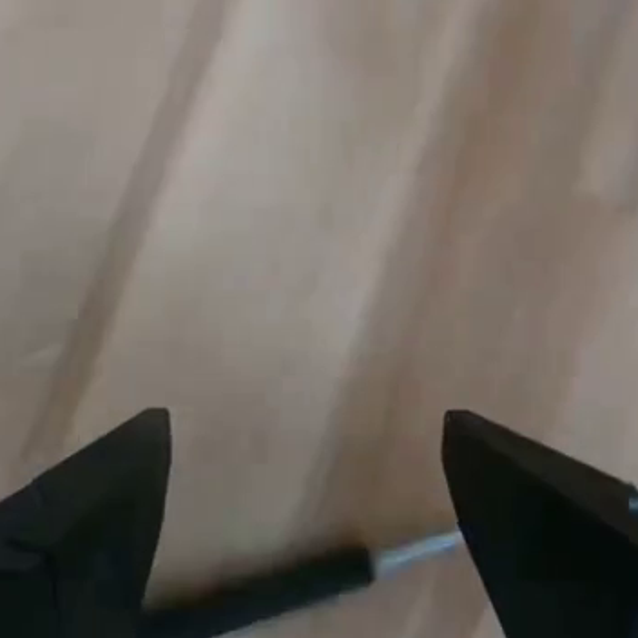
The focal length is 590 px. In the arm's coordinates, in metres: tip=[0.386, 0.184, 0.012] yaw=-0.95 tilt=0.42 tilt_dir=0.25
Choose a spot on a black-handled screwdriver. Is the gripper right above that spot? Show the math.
Black-handled screwdriver: at (298, 584)
Spot straight below the gripper: (294, 420)
Gap right in the image: about 0.001 m
Gap up in the image: about -0.034 m
Image right, in the arm's axes = (cos(yaw), sin(yaw)) = (cos(-0.95), sin(-0.95)) = (0.582, -0.813)
Image up, in the arm's axes = (-sin(yaw), cos(yaw)) = (0.813, 0.582)
Move = gap right * image right + gap up * image up = 0.001 * (0.582, -0.813) + (-0.034) * (0.813, 0.582) = (-0.027, -0.021) m
Target = tip + move = (0.386, 0.184) + (-0.027, -0.021) = (0.359, 0.163) m
Length of the move = sqrt((-0.027)^2 + (-0.021)^2) = 0.034 m
Lined up (within 0.02 m)? 0.034 >= 0.02, so no
